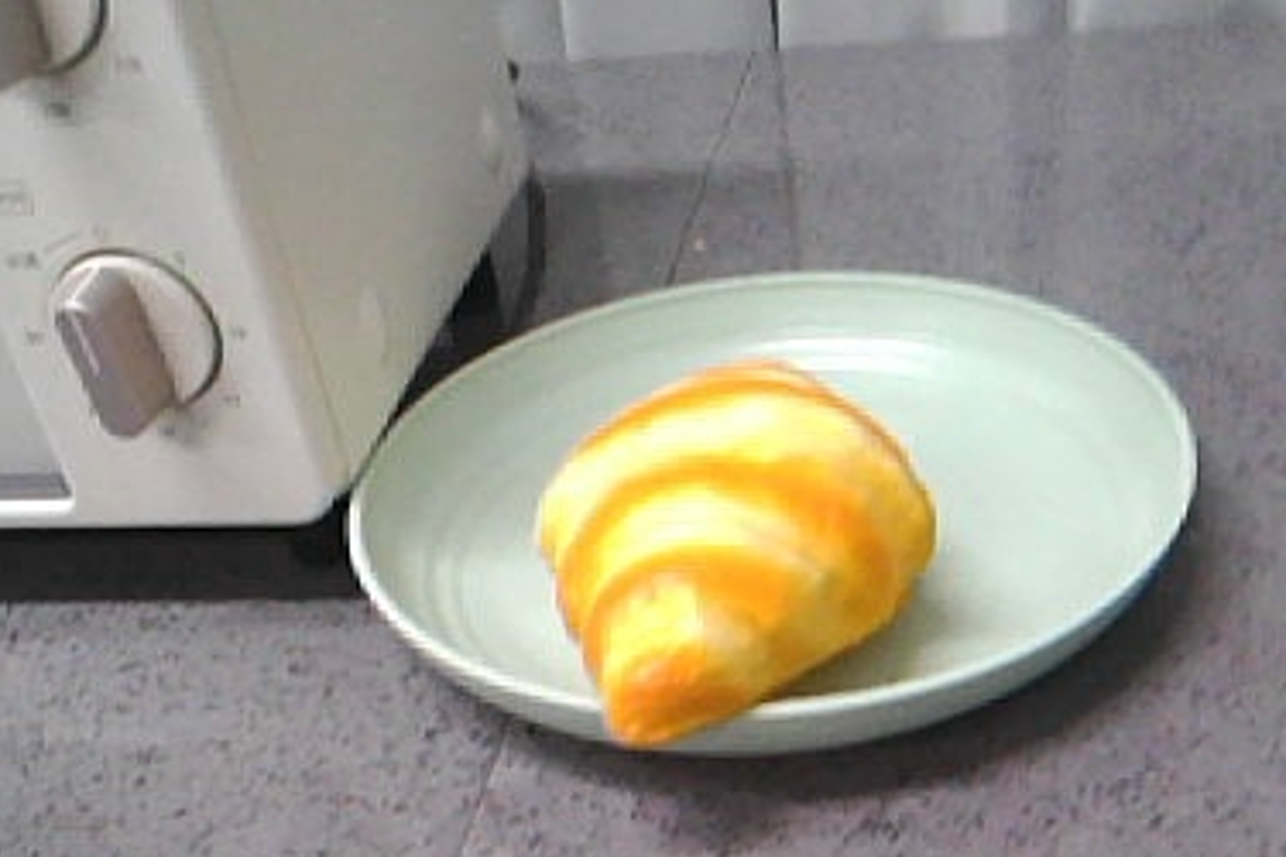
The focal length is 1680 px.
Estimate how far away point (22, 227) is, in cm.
35.1
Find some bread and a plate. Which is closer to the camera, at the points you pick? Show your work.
Bread: at (742, 522), depth ≈ 31.9 cm
Plate: at (1047, 437), depth ≈ 42.3 cm
Depths: 31.9 < 42.3
Closer: bread
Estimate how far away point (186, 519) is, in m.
0.395
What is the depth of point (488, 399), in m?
0.441
